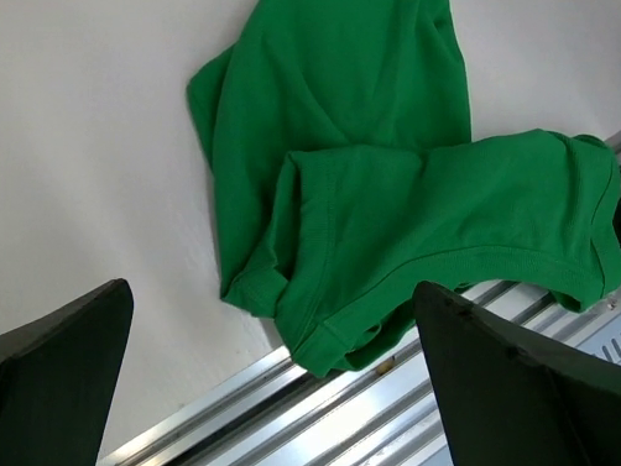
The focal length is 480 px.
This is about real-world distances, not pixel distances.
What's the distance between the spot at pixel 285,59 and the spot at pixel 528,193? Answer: About 19 centimetres
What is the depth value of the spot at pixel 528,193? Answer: About 34 centimetres
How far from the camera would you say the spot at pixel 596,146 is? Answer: About 37 centimetres
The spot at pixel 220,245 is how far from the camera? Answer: About 31 centimetres
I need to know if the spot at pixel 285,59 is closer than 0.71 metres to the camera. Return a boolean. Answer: True
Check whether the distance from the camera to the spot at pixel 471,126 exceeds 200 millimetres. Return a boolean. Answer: True
